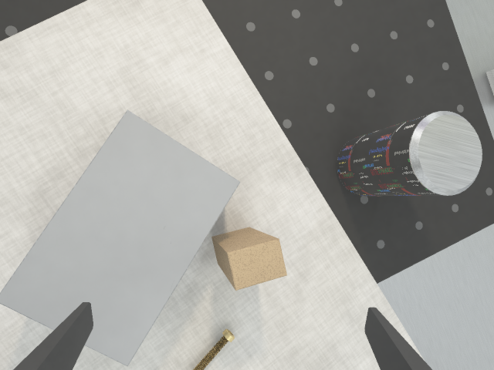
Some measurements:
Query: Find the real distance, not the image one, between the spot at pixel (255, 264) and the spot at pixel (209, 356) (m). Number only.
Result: 0.140
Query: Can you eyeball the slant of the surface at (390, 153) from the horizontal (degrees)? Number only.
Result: 90
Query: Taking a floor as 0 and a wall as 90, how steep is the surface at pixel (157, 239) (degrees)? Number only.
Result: 0
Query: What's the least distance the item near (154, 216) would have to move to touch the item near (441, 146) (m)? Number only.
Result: 0.125
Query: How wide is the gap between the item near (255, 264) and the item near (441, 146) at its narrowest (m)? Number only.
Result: 0.112
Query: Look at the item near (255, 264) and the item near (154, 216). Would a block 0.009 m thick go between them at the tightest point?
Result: yep
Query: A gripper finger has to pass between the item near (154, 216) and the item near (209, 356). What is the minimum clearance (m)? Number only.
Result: 0.068
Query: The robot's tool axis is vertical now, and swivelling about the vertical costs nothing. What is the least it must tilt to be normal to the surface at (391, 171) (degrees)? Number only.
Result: 90
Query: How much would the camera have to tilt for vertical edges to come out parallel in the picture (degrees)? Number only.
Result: 77
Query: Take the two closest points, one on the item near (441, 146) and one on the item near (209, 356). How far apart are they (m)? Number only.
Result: 0.192
